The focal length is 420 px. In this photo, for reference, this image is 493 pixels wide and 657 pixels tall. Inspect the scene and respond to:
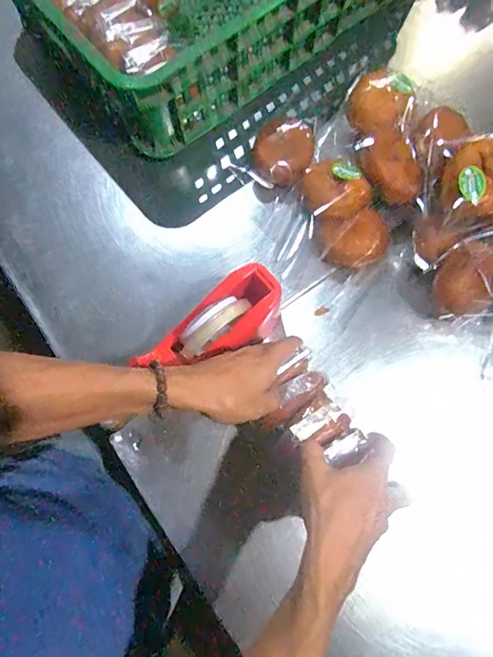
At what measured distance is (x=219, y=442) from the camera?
0.509m

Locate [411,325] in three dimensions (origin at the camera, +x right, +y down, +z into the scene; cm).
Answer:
(20.5, -0.3, 52.3)

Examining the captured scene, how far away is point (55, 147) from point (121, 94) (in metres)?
0.104

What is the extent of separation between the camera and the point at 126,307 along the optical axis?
1.880ft

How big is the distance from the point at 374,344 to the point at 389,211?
16.5 cm

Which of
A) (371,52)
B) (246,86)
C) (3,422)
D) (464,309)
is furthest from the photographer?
(371,52)

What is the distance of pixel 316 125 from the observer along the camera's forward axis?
21.49 inches

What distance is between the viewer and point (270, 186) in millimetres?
564

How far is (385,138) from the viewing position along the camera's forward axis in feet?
1.716

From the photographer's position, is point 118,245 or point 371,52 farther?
point 371,52

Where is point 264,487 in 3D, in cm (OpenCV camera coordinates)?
(2.1, 18.5, 48.9)

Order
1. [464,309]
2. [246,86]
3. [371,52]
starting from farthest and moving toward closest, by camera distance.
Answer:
[371,52]
[246,86]
[464,309]

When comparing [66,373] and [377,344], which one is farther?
[377,344]

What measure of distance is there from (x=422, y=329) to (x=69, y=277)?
45.8cm

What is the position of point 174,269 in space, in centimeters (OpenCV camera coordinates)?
(-9.9, -8.1, 57.8)

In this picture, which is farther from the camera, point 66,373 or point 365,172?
point 365,172

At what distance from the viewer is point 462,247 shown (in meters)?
0.491

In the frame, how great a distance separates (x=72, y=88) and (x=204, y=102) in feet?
0.520

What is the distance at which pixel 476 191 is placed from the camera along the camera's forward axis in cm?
47.2

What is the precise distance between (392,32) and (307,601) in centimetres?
74.2

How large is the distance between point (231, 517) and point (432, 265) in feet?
1.251

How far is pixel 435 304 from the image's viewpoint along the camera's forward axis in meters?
0.513

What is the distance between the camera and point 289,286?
1.797 feet
